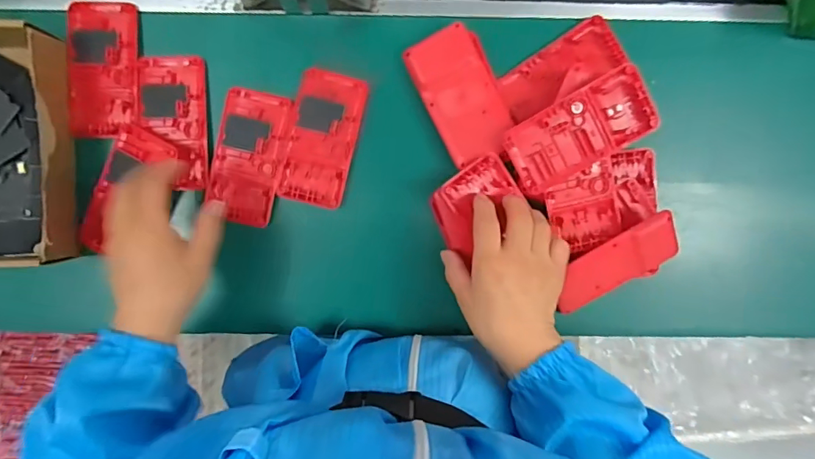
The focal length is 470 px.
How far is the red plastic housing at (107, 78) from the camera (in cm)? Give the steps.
Endpoints: (102, 2), (102, 138)
Actual size ≈ 12.2 cm
Size in the image = 138 - 2 = 136 px
Distance = focal length * actual size / size in the image = 470 * 12.2 / 136 = 42.2 cm
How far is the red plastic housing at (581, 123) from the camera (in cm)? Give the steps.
Endpoints: (514, 170), (646, 91)
Actual size ≈ 13.0 cm
Size in the image = sqrt((646 - 514)^2 + (170 - 91)^2) = 154 px
Distance = focal length * actual size / size in the image = 470 * 13.0 / 154 = 39.7 cm
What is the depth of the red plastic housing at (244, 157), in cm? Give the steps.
Endpoints: (262, 92), (234, 223)
Actual size ≈ 12.2 cm
Size in the image = sqrt((262 - 234)^2 + (223 - 92)^2) = 134 px
Distance = focal length * actual size / size in the image = 470 * 12.2 / 134 = 42.8 cm
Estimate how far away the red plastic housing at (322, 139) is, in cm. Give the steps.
Endpoints: (337, 73), (305, 203)
Actual size ≈ 12.2 cm
Size in the image = sqrt((337 - 305)^2 + (203 - 73)^2) = 134 px
Distance = focal length * actual size / size in the image = 470 * 12.2 / 134 = 42.8 cm
